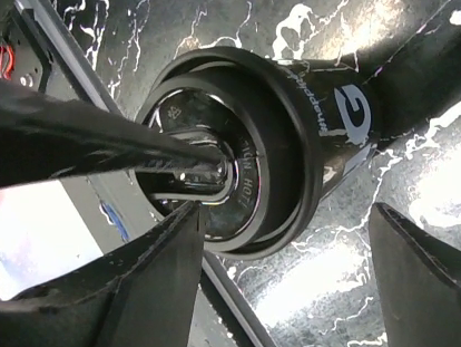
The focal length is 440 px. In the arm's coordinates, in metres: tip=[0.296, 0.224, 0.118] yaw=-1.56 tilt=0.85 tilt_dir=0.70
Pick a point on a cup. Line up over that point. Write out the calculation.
Cup: pixel (310, 122)
Spot straight below the gripper: (311, 198)
Offset right in the picture ~ -0.004 m
Offset up in the picture ~ 0.027 m
Picture right, in the arm's axes = (cos(yaw), sin(yaw)) = (cos(-1.56), sin(-1.56)) = (0.011, -1.000)
Picture up, in the arm's axes = (-sin(yaw), cos(yaw)) = (1.000, 0.011)
Move = offset right * picture right + offset up * picture up = -0.004 * (0.011, -1.000) + 0.027 * (1.000, 0.011) = (0.027, 0.004) m
New position = tip + move = (0.296, 0.224) + (0.027, 0.004) = (0.323, 0.228) m
Length of the move = sqrt(0.027**2 + 0.004**2) = 0.027 m
Lined up before the move (within 0.02 m)? 0.027 >= 0.02, so no
